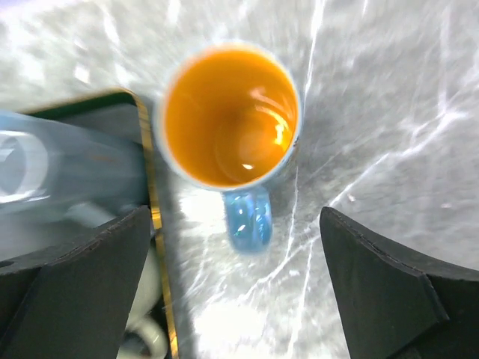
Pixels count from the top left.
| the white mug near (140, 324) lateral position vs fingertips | 8.7 cm left |
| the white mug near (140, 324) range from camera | 25.7 cm |
